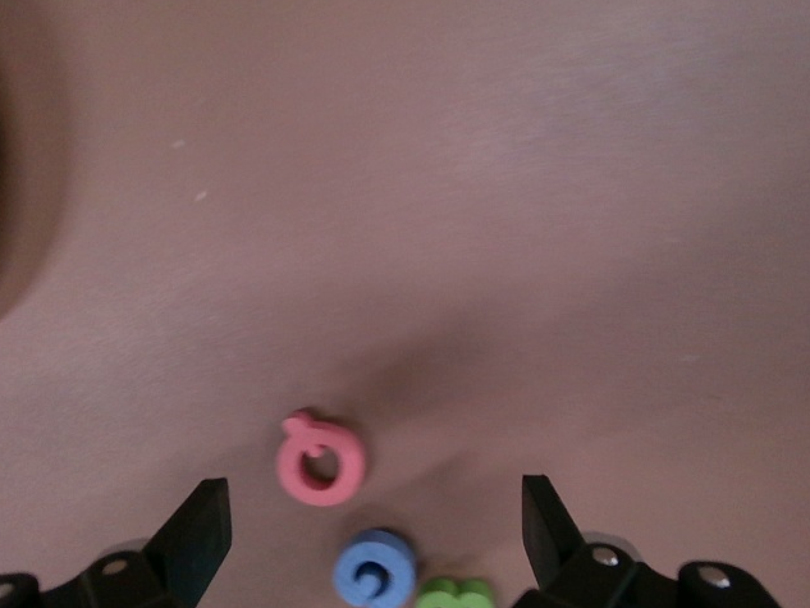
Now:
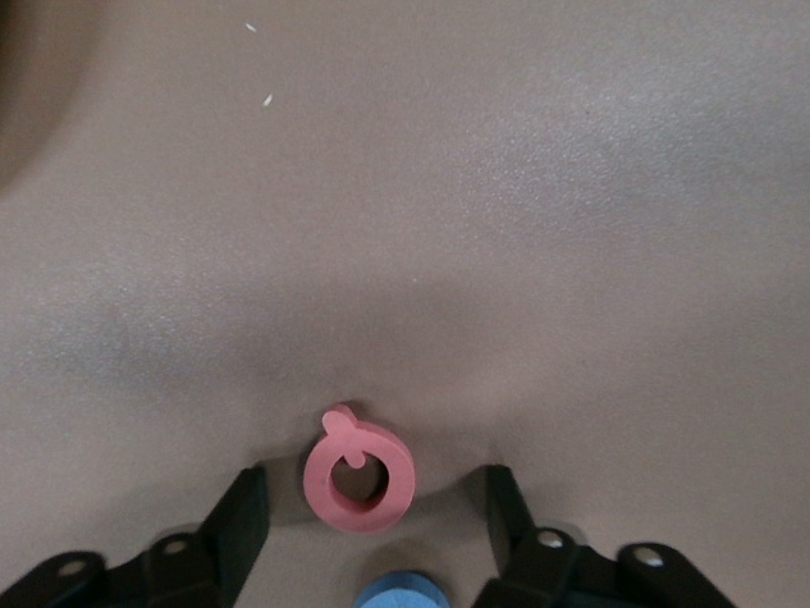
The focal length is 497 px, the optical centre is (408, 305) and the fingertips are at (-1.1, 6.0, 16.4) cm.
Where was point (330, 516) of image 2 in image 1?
[304, 495]
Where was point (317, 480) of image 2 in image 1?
[290, 470]
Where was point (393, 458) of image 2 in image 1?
[345, 447]
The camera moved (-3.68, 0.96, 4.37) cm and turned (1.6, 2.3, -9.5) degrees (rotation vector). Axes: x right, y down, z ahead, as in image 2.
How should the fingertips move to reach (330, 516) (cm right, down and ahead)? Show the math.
In image 1: (304, 495)
Lens distortion: small
Corrected for the turn = (304, 495) rotated by (-1.6, -2.3, 9.5) degrees = (250, 491)
Parallax in x = 250 - 330 = -80 px
Pixels from centre = 250 - 408 = -158 px
Depth = (focal length * move right - pixels from centre * move ahead) / parallax = (497 * (-3.68) - (-158) * 4.37) / (-80) = (-1828.96 - (-690.46)) / (-80) = -1138.5 / (-80) = 14.2 cm
Right of the camera = (x - centre x) * depth / focal length = (330 - 408) * 14.2 / 497 = -2.2 cm
Down from the camera = (y - centre y) * depth / focal length = (516 - 305) * 14.2 / 497 = 6.0 cm
Offset = (right, down, depth) - fingertips = (-2.2, 6.0, 14.2) - (-1.1, 6.0, 16.4) = (-1.1, 0.0, -2.2) cm
Is that point where the fingertips would close? yes
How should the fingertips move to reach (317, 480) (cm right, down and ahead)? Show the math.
In image 1: (290, 470)
Lens distortion: small
Corrected for the turn = (290, 470) rotated by (-1.6, -2.3, 9.5) degrees = (240, 464)
Parallax in x = 240 - 317 = -77 px
Pixels from centre = 240 - 408 = -168 px
Depth = (focal length * move right - pixels from centre * move ahead) / parallax = (497 * (-3.68) - (-168) * 4.37) / (-77) = (-1828.96 - (-734.16)) / (-77) = -1094.8 / (-77) = 14.2 cm
Right of the camera = (x - centre x) * depth / focal length = (317 - 408) * 14.2 / 497 = -2.6 cm
Down from the camera = (y - centre y) * depth / focal length = (480 - 305) * 14.2 / 497 = 5.0 cm
Offset = (right, down, depth) - fingertips = (-2.6, 5.0, 14.2) - (-1.1, 6.0, 16.4) = (-1.5, -1.0, -2.2) cm
Is that point where the fingertips would close? maybe
